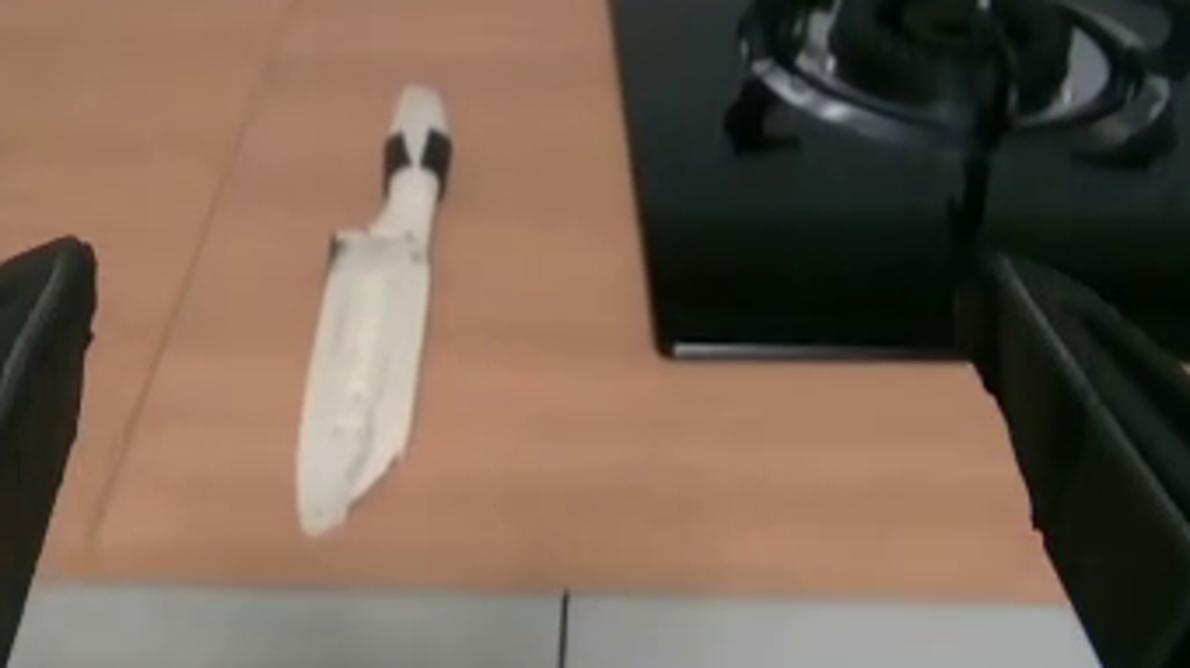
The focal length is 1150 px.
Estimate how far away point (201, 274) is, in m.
0.488
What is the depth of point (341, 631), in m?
0.411
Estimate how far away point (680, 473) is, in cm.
39.9
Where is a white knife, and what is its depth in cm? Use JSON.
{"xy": [358, 410], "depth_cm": 40.3}
